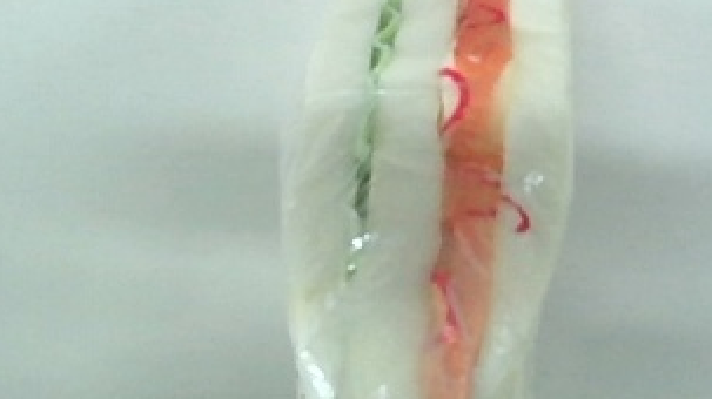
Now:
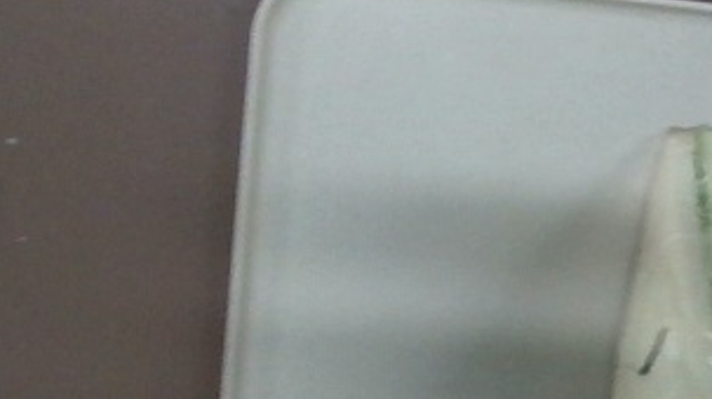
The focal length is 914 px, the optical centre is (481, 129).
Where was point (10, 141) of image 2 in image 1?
out of view
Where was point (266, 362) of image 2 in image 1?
out of view
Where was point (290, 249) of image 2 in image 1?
out of view
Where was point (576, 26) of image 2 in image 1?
out of view
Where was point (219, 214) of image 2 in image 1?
out of view
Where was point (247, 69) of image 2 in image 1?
out of view
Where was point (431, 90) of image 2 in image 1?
out of view
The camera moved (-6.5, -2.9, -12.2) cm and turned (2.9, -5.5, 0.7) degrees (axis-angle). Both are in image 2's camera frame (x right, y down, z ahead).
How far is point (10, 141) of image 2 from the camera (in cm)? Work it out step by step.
Match in image 1: out of view, so can't triangulate
Depth by eye ≈ 38.8 cm
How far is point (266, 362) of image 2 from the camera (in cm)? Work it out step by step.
Match in image 1: out of view, so can't triangulate
Depth by eye ≈ 39.9 cm
